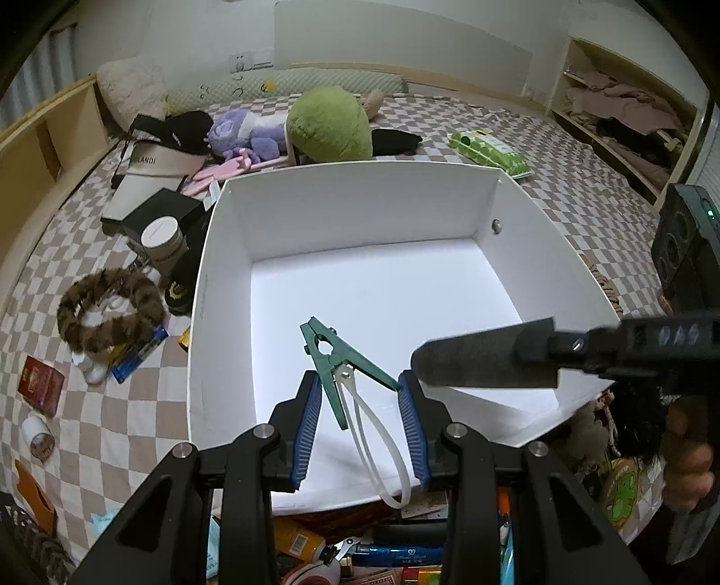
spatial distance the checkered bed cover at pixel column 563, row 149 to the white-lidded jar at pixel column 162, row 239: 123.7 centimetres.
farther of the checkered bed cover at pixel column 563, row 149 and the black cylinder at pixel column 409, row 533: The checkered bed cover.
depth at the black box at pixel column 162, row 209: 30.3 centimetres.
farther from camera (pixel column 552, row 196 vs the white-lidded jar at pixel column 162, row 239): Pixel column 552, row 196.
larger camera distance the green polka-dot pack at pixel column 488, row 151 or pixel column 250, row 81: Pixel column 250, row 81.
sensor-to-green clamp at pixel column 335, row 360 distance: 12.1 centimetres.
the white box at pixel column 351, row 216 camera range: 29.0 centimetres.
